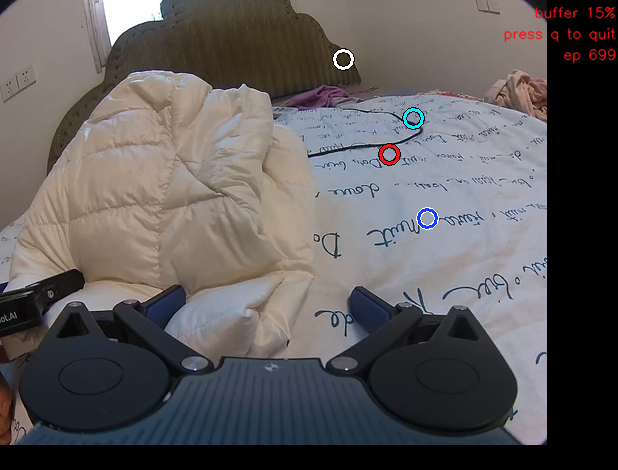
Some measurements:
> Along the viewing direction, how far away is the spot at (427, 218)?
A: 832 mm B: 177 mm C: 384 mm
B
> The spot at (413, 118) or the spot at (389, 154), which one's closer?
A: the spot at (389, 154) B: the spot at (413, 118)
A
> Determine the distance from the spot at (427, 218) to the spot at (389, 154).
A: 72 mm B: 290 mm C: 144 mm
C
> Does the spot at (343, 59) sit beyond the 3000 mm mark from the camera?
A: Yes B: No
B
